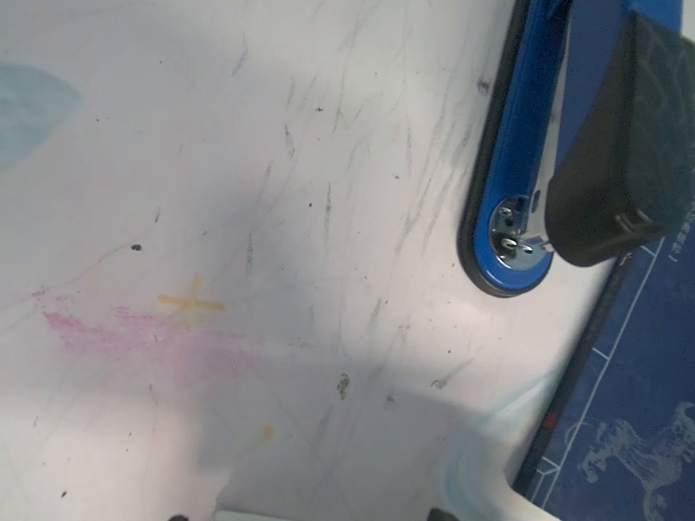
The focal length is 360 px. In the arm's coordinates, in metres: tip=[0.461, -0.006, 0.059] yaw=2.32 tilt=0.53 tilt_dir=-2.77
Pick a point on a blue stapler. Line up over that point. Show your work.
Blue stapler: at (595, 85)
Where the gripper would land: (287, 456)
Offset right in the picture ~ 0.089 m
Offset up in the picture ~ 0.116 m
Picture right, in the arm's axes = (cos(yaw), sin(yaw)) = (cos(2.32), sin(2.32)) = (-0.681, 0.732)
Picture up, in the arm's axes = (-sin(yaw), cos(yaw)) = (-0.732, -0.681)
Move = offset right * picture right + offset up * picture up = 0.089 * (-0.681, 0.732) + 0.116 * (-0.732, -0.681) = (-0.146, -0.014) m
Target = tip + move = (0.461, -0.006) + (-0.146, -0.014) = (0.315, -0.020) m
Distance to move = sqrt((-0.146)**2 + (-0.014)**2) = 0.147 m
Lined up already (within 0.02 m)? 0.147 >= 0.02, so no
